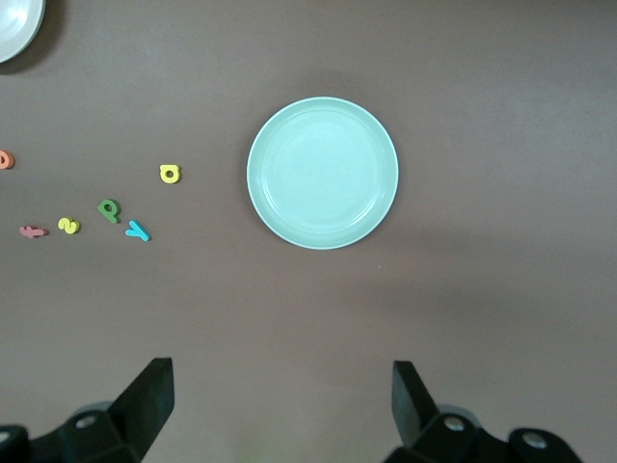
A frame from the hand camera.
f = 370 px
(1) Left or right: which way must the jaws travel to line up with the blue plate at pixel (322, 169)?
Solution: Pretty sure it's right.
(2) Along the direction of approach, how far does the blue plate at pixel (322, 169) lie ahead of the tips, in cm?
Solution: Approx. 35.6 centimetres.
